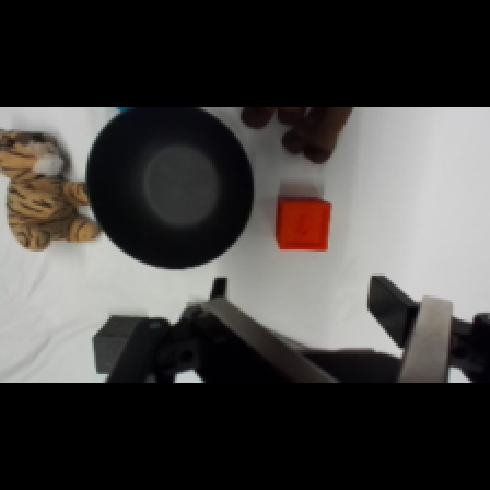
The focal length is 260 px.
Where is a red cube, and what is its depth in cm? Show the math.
Pixel: (302, 224)
Edge pixels: (276, 224), (329, 224)
Size in the image = 329 − 276 = 53 px
Real size ≈ 6.0 cm
Distance = focal length × real size / size in the image = 260 × 6.0 / 53 = 29.4 cm
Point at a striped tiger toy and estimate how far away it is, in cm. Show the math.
Pixel: (42, 202)
Edge pixels: (36, 132), (56, 239)
Size in the image = √((56 − 36)² + (239 − 132)²) = 109 px
Real size ≈ 12.2 cm
Distance = focal length × real size / size in the image = 260 × 12.2 / 109 = 29.1 cm
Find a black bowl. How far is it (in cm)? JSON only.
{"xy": [169, 187], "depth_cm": 33.4}
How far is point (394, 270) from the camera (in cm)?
36.8
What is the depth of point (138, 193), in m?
0.330
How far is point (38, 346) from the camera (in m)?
0.400
